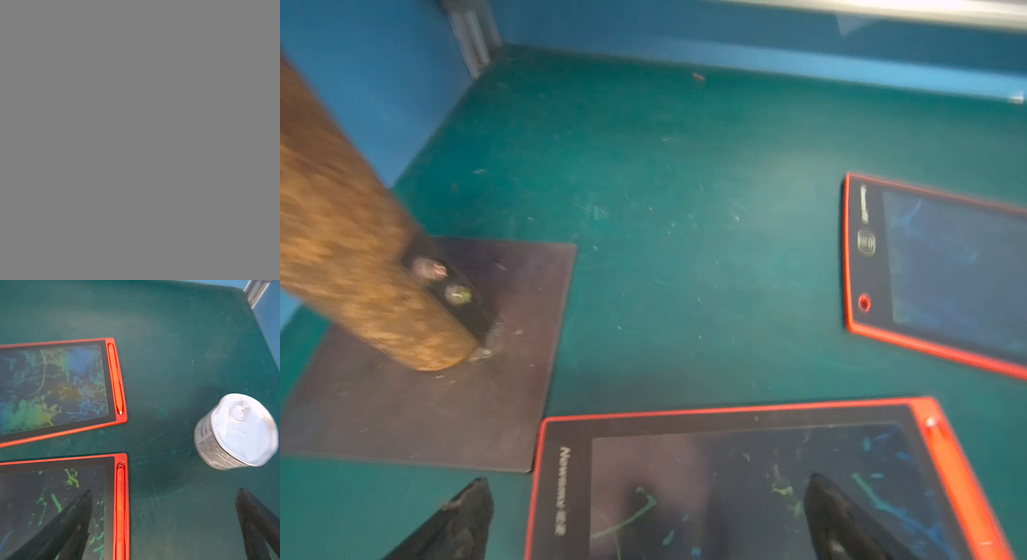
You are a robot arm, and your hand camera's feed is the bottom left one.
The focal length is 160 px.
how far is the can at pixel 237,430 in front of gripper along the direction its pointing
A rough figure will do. I'd say 8 cm.
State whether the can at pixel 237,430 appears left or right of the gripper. The can at pixel 237,430? right.
